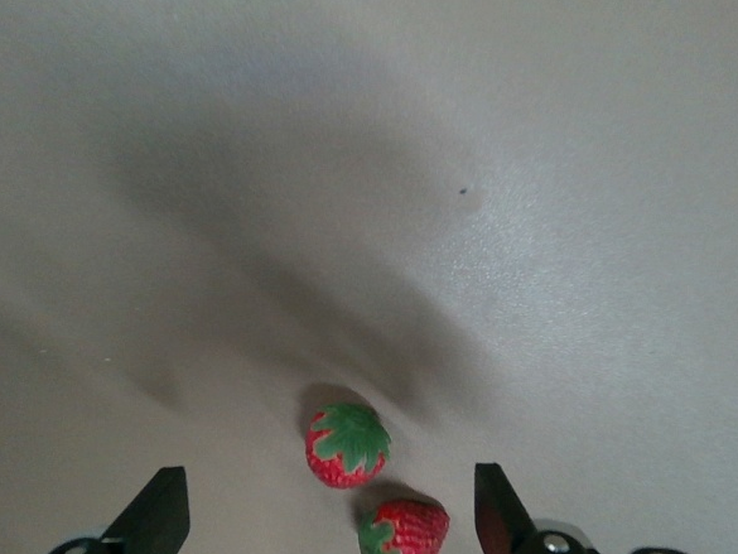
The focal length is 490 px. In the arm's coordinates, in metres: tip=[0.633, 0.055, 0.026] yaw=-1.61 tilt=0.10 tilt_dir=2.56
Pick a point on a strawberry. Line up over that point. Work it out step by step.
Strawberry: at (401, 535)
Spot straight below the gripper: (335, 457)
Error right in the image ≈ 0.023 m
Error up in the image ≈ -0.033 m
Image right, in the arm's axes = (cos(yaw), sin(yaw)) = (cos(-1.61), sin(-1.61)) = (-0.039, -0.999)
Image up, in the arm's axes = (-sin(yaw), cos(yaw)) = (0.999, -0.039)
Move = error right × image right + error up × image up = 0.023 × (-0.039, -0.999) + (-0.033) × (0.999, -0.039) = (-0.034, -0.022) m
Target = tip + move = (0.633, 0.055) + (-0.034, -0.022) = (0.599, 0.033) m
Length of the move = √((-0.034)² + (-0.022)²) = 0.040 m
Lined up before moving (within 0.02 m)? 0.040 ≥ 0.02, so no
